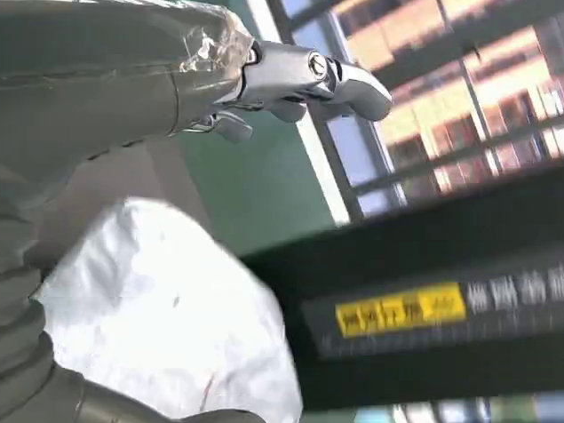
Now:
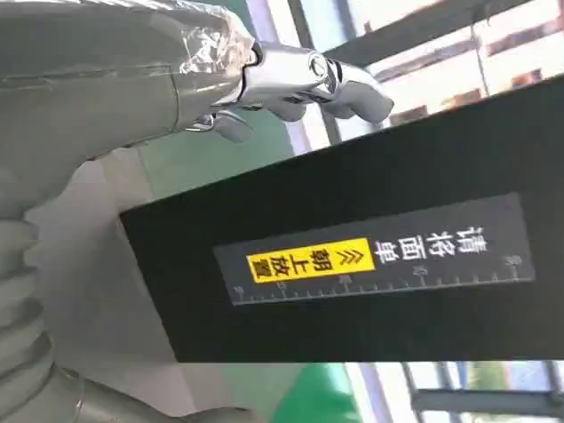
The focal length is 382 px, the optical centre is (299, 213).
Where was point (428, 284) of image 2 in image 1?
[521, 329]
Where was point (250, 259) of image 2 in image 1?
[338, 309]
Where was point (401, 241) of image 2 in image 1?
[492, 284]
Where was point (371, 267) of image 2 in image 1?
[463, 312]
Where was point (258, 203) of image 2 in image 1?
[344, 259]
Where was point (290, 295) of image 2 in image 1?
[380, 345]
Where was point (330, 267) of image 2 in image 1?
[421, 313]
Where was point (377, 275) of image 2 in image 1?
[469, 321]
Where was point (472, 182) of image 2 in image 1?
[558, 230]
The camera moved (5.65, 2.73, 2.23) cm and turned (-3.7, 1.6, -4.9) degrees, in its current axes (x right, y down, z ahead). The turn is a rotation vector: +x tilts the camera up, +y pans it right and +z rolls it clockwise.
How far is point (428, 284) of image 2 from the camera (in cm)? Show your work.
Same point in image 1: (521, 329)
Lens distortion: small
Without the rotation = (521, 329) rotated by (3.7, -1.6, 4.9) degrees = (494, 318)
Parallax in x = 494 - 428 = 66 px
Pixels from centre = 494 - 299 = 195 px
Depth = (focal length * move right - pixels from centre * move ahead) / parallax = (382 * 5.65 - 195 * 2.23) / 66 = (2158.3 - 434.85) / 66 = 1723.45 / 66 = 26.1 cm
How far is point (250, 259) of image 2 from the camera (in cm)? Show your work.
Same point in image 1: (338, 309)
Lens distortion: small
Without the rotation = (338, 309) rotated by (3.7, -1.6, 4.9) degrees = (320, 285)
Parallax in x = 320 - 250 = 70 px
Pixels from centre = 320 - 299 = 21 px
Depth = (focal length * move right - pixels from centre * move ahead) / parallax = (382 * 5.65 - 21 * 2.23) / 70 = (2158.3 - 46.83) / 70 = 2111.47 / 70 = 30.2 cm
